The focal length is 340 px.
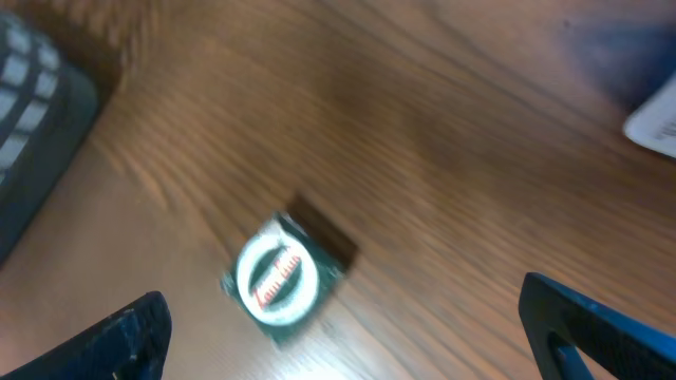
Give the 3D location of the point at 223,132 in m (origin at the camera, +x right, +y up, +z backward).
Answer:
(-0.092, 0.047, -0.284)

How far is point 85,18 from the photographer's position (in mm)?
363

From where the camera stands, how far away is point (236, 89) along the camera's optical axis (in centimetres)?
28.9

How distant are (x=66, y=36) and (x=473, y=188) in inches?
17.29

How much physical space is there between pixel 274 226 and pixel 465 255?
124mm

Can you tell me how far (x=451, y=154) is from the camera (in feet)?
0.747

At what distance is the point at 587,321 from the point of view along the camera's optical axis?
7.0 centimetres

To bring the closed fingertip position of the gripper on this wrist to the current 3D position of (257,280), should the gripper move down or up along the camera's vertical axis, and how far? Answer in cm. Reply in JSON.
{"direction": "down", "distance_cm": 2.5}

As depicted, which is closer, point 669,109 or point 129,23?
point 669,109

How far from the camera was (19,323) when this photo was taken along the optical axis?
30.9cm

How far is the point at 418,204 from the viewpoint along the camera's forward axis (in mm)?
228

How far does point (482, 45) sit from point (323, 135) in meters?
0.127

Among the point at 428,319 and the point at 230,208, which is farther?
the point at 230,208

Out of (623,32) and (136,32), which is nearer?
(623,32)

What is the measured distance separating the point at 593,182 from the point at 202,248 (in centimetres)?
27.1

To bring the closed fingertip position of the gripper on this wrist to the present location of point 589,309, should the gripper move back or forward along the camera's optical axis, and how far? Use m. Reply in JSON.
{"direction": "back", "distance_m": 0.023}

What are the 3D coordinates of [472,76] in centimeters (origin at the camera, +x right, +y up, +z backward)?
(9.4, 7.7, -23.3)

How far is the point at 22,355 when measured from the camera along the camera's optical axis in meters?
0.302

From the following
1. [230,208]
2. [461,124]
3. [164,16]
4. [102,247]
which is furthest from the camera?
[164,16]

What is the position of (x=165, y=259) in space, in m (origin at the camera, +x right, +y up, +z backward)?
(-0.138, -0.058, -0.278)

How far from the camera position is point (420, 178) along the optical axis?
23.0 centimetres

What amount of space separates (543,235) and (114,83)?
387 millimetres

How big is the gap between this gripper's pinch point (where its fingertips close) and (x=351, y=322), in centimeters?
14.3

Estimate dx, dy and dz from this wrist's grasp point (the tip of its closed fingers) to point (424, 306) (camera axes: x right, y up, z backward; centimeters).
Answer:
(5.7, -4.0, -12.1)

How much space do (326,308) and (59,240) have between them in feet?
0.868

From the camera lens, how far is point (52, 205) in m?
0.325

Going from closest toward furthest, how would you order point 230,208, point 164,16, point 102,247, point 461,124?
point 461,124
point 230,208
point 102,247
point 164,16
